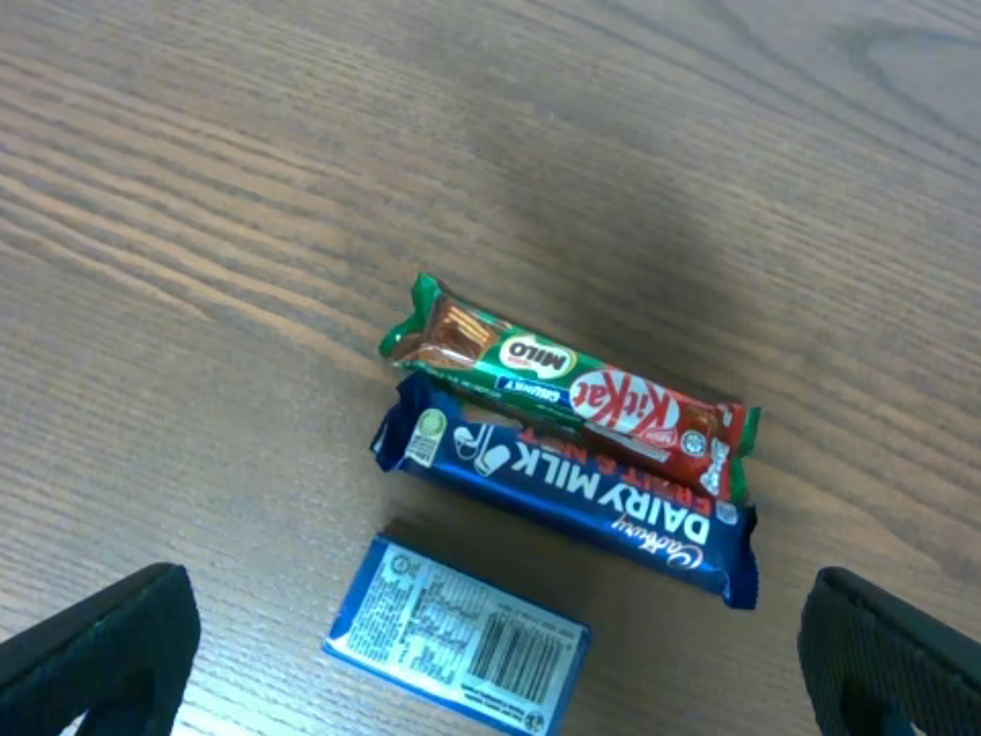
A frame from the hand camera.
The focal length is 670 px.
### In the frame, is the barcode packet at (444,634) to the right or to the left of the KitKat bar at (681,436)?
left

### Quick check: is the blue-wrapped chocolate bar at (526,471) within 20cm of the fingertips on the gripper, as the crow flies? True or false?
true

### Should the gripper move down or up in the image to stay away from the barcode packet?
up

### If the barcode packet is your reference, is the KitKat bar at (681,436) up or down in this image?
up

